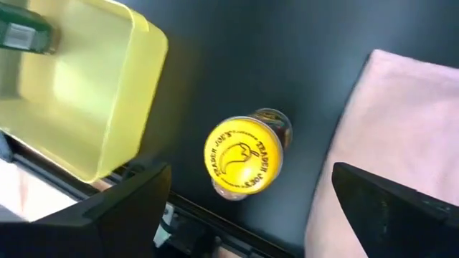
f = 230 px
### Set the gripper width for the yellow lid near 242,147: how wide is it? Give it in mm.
I'd put it at 47 millimeters.

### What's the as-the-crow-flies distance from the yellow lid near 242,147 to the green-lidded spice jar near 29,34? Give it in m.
approx 0.329 meters

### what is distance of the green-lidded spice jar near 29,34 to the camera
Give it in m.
0.290 meters.

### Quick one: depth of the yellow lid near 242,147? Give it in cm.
13.8 centimeters.

